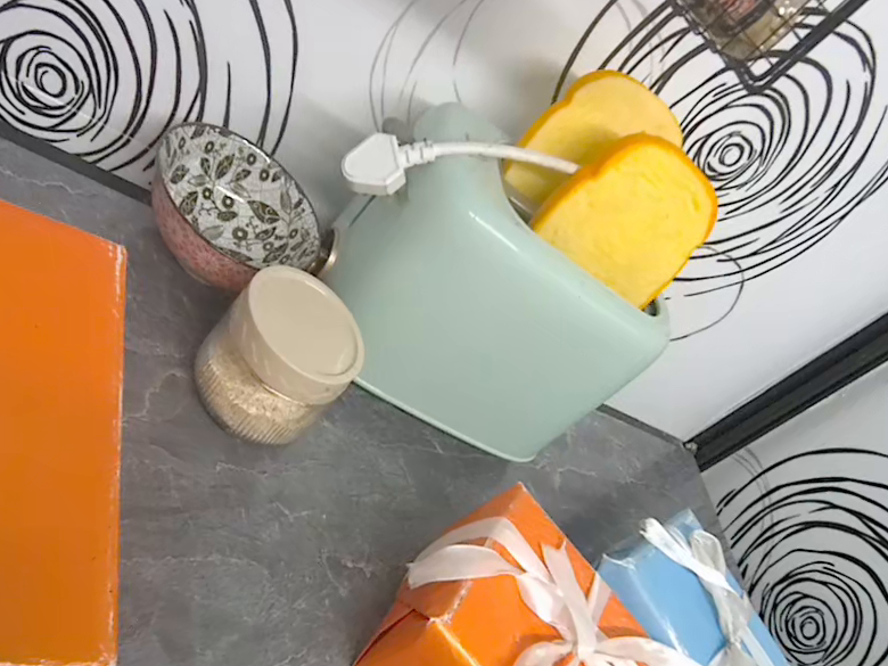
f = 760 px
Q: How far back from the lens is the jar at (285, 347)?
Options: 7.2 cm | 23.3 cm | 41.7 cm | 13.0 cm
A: 41.7 cm
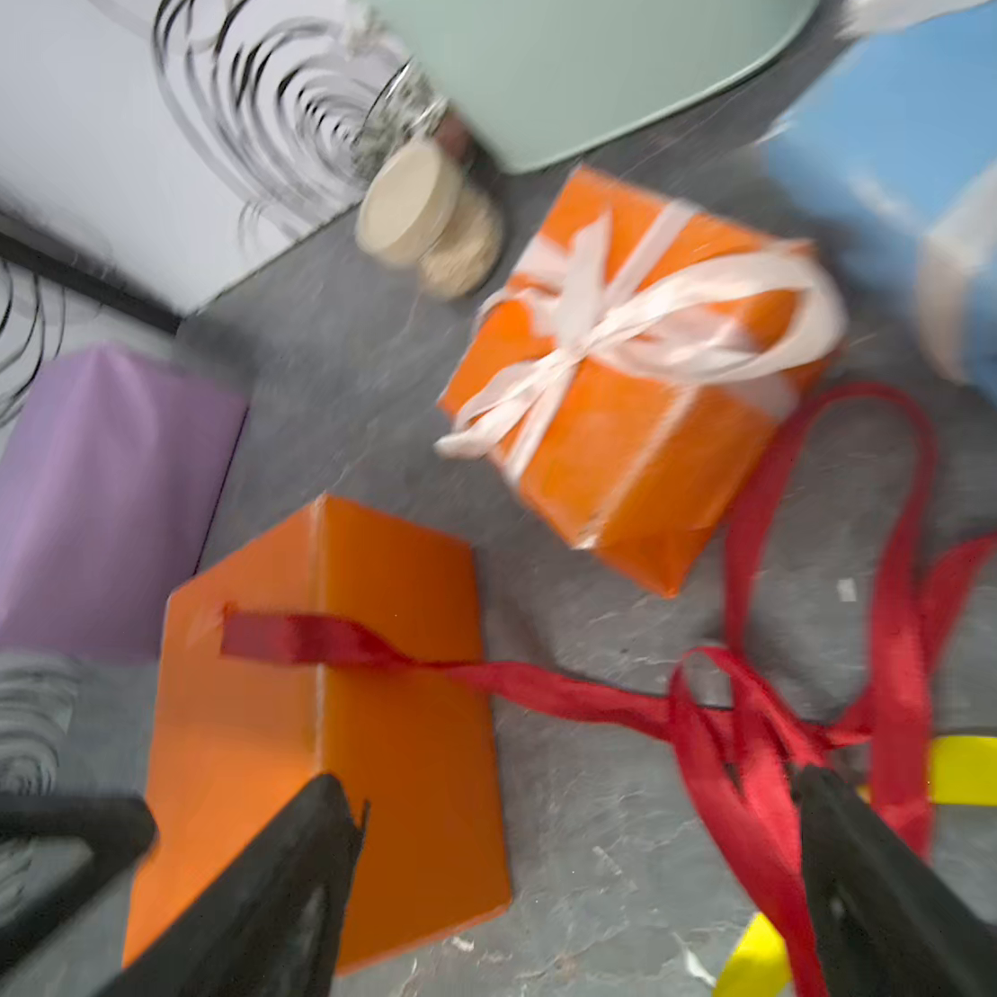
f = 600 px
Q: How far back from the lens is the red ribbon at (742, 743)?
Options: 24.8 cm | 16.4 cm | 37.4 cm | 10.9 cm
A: 24.8 cm
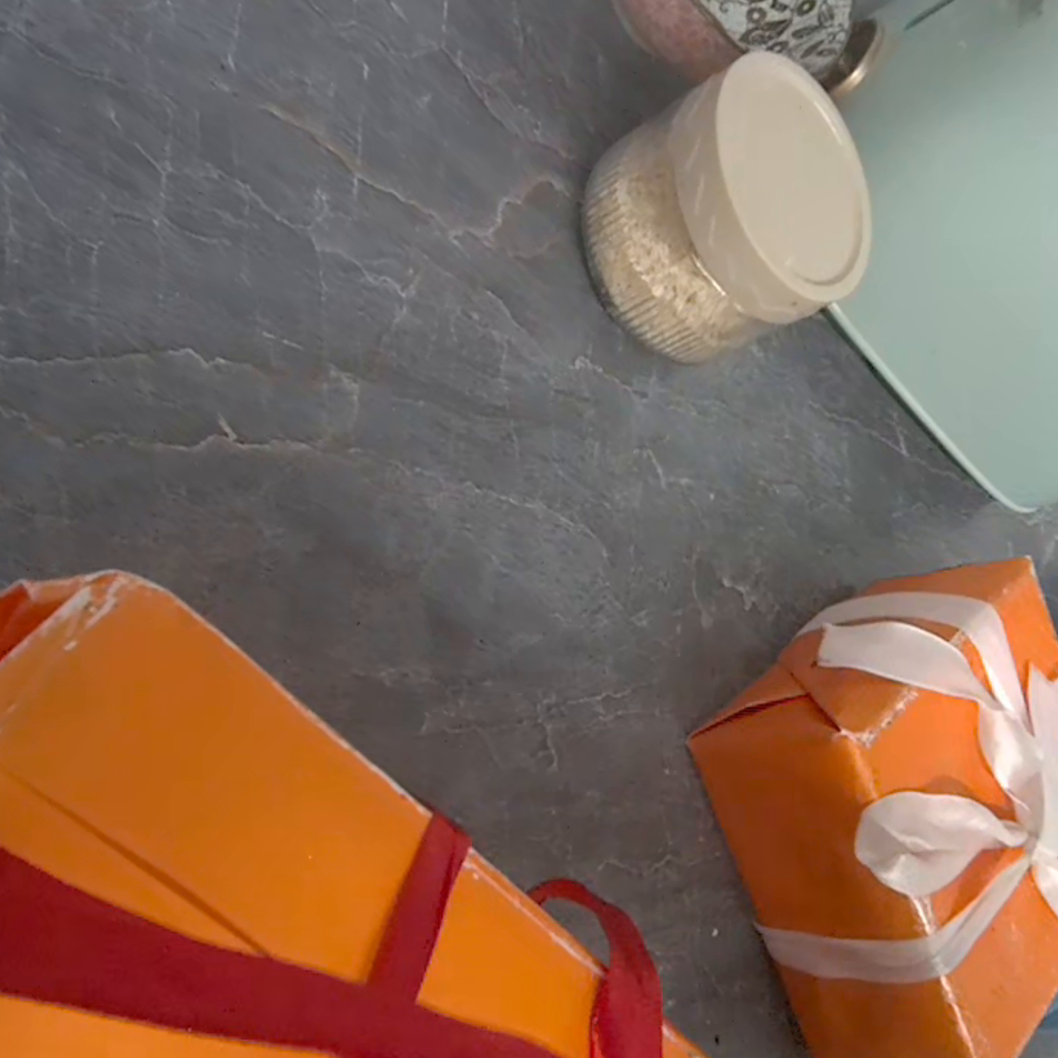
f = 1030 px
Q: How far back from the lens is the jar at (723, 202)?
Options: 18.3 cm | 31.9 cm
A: 31.9 cm
